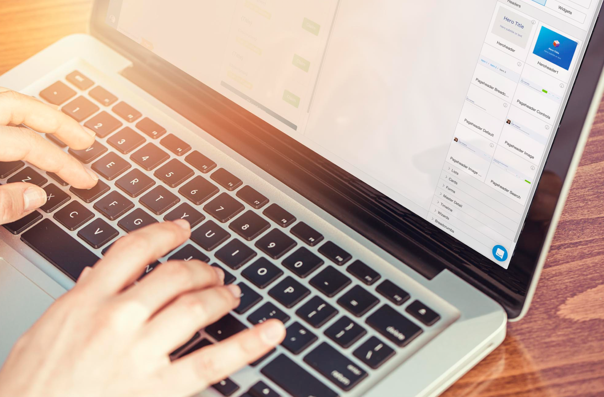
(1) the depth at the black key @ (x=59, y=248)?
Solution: 571 millimeters
